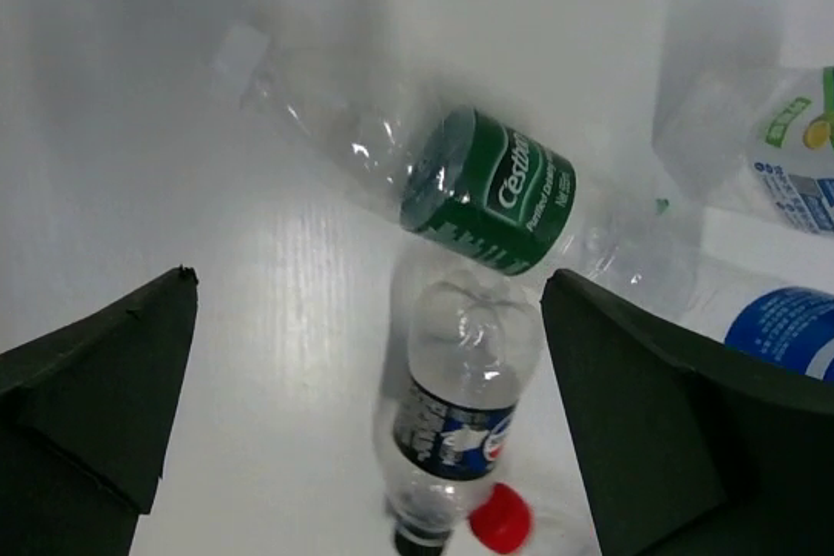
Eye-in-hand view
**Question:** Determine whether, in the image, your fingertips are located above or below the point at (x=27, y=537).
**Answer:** above

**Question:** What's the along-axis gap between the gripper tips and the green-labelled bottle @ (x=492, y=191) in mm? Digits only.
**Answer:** 86

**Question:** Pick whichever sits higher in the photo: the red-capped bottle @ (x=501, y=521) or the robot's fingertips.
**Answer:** the robot's fingertips

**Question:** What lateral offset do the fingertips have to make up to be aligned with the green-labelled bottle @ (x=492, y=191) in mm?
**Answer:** right by 50

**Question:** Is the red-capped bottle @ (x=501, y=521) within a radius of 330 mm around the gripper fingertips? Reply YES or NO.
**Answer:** YES

